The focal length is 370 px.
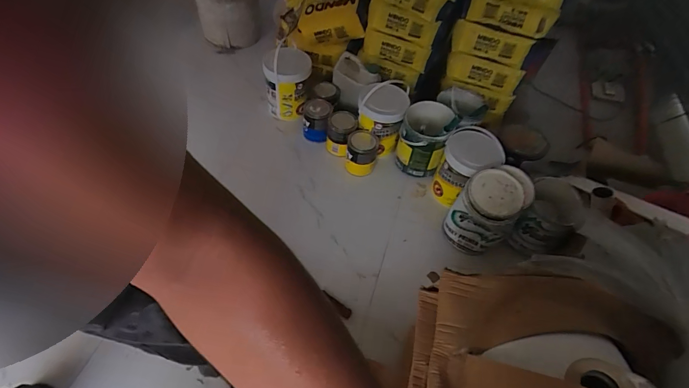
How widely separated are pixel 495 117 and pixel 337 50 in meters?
0.651

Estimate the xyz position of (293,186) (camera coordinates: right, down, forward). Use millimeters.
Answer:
(-175, -26, 1254)

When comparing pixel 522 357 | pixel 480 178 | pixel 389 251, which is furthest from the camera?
pixel 389 251

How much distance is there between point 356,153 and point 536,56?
79.9cm

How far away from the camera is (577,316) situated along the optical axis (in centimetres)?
57.4

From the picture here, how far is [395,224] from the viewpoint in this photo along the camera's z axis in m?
1.186

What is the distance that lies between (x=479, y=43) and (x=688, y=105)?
798mm

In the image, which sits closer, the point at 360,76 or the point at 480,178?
the point at 480,178

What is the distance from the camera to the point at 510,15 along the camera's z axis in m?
1.046

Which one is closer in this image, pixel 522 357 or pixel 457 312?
pixel 522 357

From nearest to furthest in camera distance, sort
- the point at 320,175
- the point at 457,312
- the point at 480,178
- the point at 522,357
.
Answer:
the point at 522,357 → the point at 457,312 → the point at 480,178 → the point at 320,175

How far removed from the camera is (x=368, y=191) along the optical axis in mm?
1256

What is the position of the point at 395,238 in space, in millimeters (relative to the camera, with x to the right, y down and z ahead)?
(160, 141, 1155)

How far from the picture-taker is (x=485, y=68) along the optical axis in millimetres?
1204

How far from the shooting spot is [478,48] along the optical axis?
116.4cm

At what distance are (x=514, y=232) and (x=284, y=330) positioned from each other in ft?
3.266

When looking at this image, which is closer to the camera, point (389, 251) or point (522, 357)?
point (522, 357)

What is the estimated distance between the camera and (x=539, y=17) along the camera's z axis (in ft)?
3.341

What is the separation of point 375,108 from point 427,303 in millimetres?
690

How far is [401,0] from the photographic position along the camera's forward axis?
45.17 inches

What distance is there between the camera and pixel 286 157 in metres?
1.357

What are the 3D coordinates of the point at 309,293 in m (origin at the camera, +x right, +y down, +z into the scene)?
(-0.025, 0.070, 0.259)

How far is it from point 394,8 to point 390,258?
794 mm
